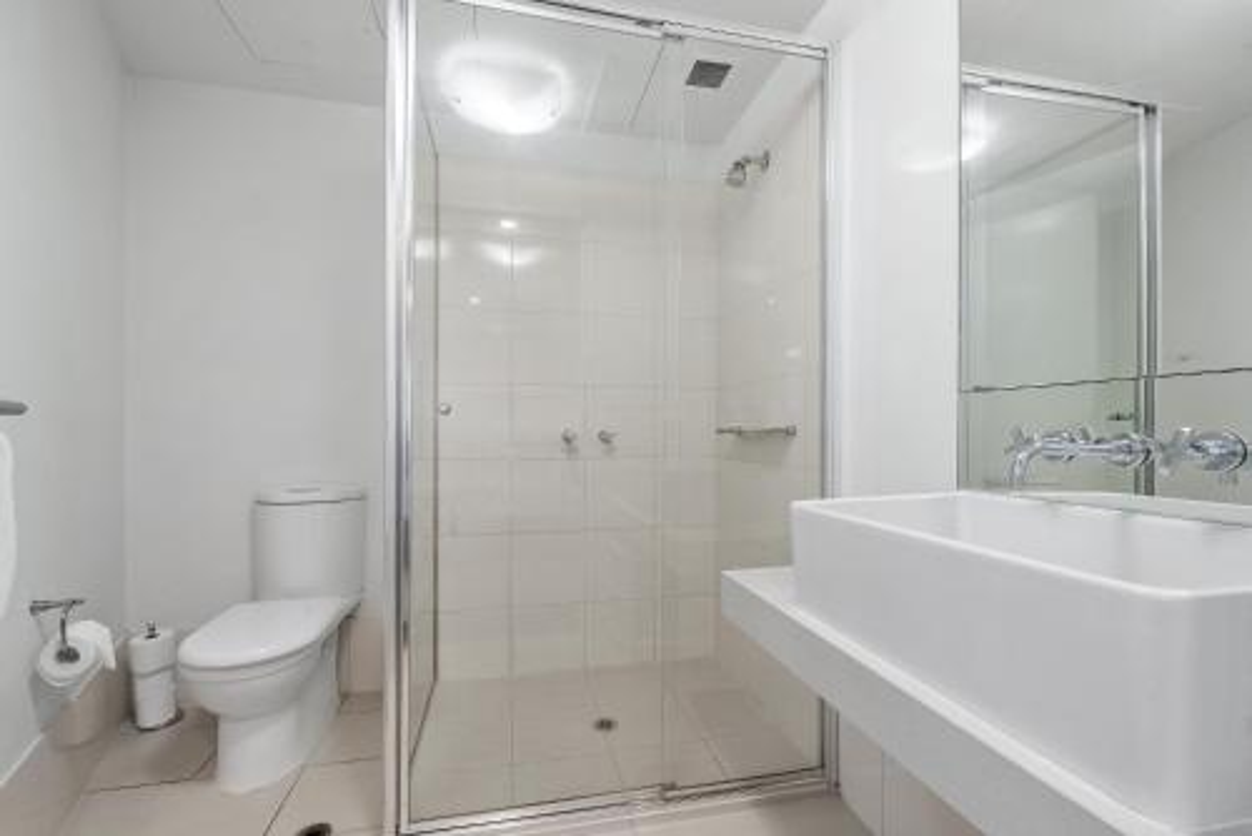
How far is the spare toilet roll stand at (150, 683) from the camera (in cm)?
175.2
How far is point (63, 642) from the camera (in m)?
1.31
